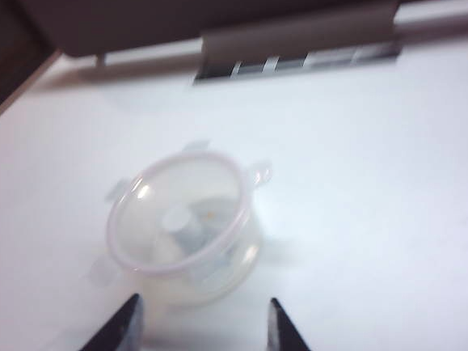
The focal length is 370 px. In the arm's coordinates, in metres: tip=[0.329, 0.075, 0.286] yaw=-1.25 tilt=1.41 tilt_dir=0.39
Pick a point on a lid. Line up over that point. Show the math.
Lid: at (179, 211)
Going straight down, the gripper lands: below the image
Error right in the image ≈ -0.133 m
Error up in the image ≈ 0.206 m
Image right, in the arm's axes = (cos(yaw), sin(yaw)) = (cos(-1.25), sin(-1.25)) = (0.315, -0.949)
Image up, in the arm's axes = (-sin(yaw), cos(yaw)) = (0.949, 0.315)
Move = error right · image right + error up · image up = -0.133 · (0.315, -0.949) + 0.206 · (0.949, 0.315) = (0.154, 0.191) m
Goal = tip + move = (0.329, 0.075) + (0.154, 0.191) = (0.483, 0.266) m
Distance to move = √(0.154² + 0.191²) = 0.245 m
Lined up before moving (within 0.02 m)? 0.245 ≥ 0.02, so no
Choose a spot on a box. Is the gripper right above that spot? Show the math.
Box: at (210, 275)
Going straight down, the gripper lands: below the image
Error right in the image ≈ -0.121 m
Error up in the image ≈ 0.167 m
Image right, in the arm's axes = (cos(yaw), sin(yaw)) = (cos(-1.25), sin(-1.25)) = (0.315, -0.949)
Image up, in the arm's axes = (-sin(yaw), cos(yaw)) = (0.949, 0.315)
Move = error right · image right + error up · image up = -0.121 · (0.315, -0.949) + 0.167 · (0.949, 0.315) = (0.120, 0.167) m
Goal = tip + move = (0.329, 0.075) + (0.120, 0.167) = (0.449, 0.242) m
Distance to move = √(0.120² + 0.167²) = 0.206 m
Lined up (within 0.02 m)? 0.206 ≥ 0.02, so no
